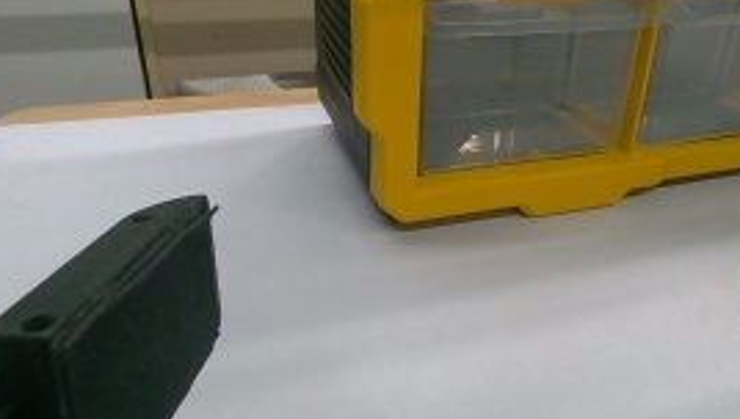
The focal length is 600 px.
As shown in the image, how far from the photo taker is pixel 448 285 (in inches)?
9.82

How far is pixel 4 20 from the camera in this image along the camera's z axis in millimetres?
1227

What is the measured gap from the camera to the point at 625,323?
0.742 feet

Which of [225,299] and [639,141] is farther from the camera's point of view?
[639,141]

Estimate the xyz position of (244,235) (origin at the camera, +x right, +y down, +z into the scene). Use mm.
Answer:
(-58, 12, 285)

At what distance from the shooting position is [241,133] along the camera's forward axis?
388 mm

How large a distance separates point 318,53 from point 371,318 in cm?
19.0

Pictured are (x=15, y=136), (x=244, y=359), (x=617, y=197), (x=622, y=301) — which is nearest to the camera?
(x=244, y=359)

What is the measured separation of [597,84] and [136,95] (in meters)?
1.263

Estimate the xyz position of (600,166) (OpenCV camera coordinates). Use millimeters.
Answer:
(115, -21, 291)

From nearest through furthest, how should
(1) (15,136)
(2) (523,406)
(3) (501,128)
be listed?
(2) (523,406) < (3) (501,128) < (1) (15,136)

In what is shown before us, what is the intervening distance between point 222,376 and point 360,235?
0.325 feet

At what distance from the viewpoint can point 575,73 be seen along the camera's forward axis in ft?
0.906

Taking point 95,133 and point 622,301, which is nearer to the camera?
point 622,301

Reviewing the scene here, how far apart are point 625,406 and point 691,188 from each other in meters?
0.180

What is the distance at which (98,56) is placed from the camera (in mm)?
1304

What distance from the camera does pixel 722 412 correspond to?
18.9cm

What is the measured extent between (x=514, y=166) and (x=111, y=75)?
1.246 metres

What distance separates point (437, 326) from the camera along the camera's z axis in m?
0.227

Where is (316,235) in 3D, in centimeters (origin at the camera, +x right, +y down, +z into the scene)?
(-2.5, 1.2, 28.4)

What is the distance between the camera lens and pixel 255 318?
0.233m

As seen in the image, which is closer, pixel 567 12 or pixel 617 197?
pixel 567 12
